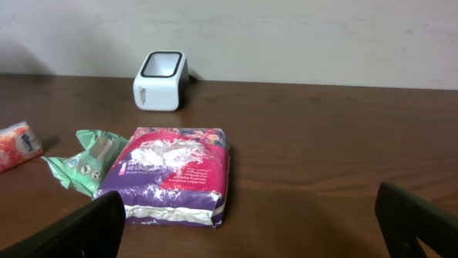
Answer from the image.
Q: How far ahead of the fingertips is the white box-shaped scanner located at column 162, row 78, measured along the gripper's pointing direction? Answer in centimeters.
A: ~38.6 cm
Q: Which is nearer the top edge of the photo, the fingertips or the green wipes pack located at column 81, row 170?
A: The green wipes pack located at column 81, row 170
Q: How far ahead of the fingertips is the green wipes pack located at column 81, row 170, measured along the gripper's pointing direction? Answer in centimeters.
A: ~16.6 cm
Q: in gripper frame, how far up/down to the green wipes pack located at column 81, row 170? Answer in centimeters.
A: 10.5 cm down
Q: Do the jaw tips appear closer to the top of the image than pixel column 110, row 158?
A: No
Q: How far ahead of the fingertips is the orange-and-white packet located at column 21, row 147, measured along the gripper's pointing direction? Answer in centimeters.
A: ~22.7 cm
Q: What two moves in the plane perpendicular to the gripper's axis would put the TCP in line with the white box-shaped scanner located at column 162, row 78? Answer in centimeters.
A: 15.7 cm left and 5.5 cm down
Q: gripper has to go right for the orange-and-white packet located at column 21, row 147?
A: No
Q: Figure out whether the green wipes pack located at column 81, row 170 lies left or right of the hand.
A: Left
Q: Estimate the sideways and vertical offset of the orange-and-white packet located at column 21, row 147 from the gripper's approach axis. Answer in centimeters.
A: 31.7 cm left and 11.2 cm down
